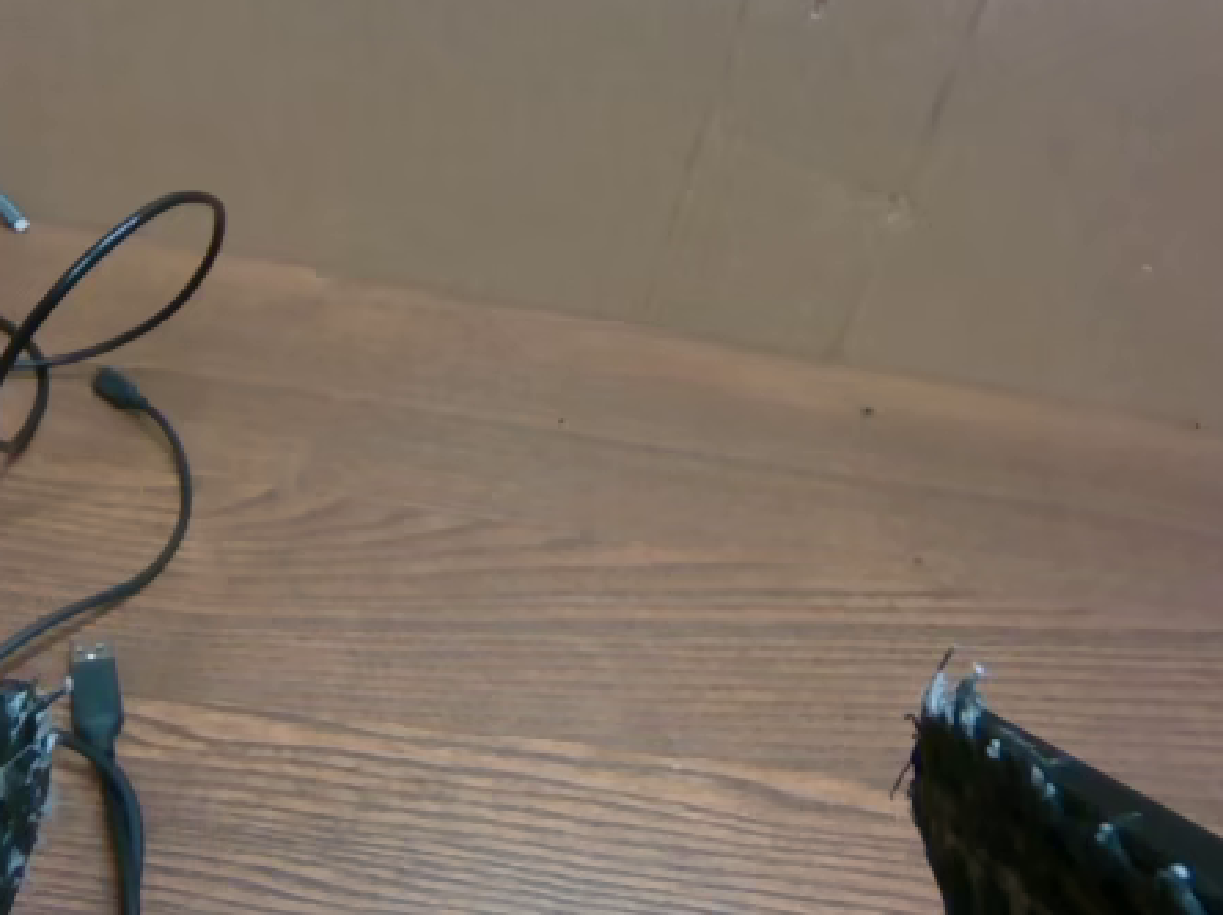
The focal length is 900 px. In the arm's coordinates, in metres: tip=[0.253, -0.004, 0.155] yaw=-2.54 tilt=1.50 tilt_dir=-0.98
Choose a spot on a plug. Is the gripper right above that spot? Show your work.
Plug: at (97, 704)
Where the gripper would land: below the picture
Error right in the picture ~ -0.094 m
Error up in the picture ~ 0.130 m
Picture right, in the arm's axes = (cos(yaw), sin(yaw)) = (cos(-2.54), sin(-2.54)) = (-0.824, -0.566)
Picture up, in the arm's axes = (-sin(yaw), cos(yaw)) = (0.566, -0.824)
Move = error right * picture right + error up * picture up = -0.094 * (-0.824, -0.566) + 0.130 * (0.566, -0.824) = (0.151, -0.054) m
Target = tip + move = (0.253, -0.004) + (0.151, -0.054) = (0.404, -0.058) m
Length of the move = sqrt(0.151**2 + (-0.054)**2) = 0.160 m
Lined up (within 0.02 m)? 0.160 >= 0.02, so no
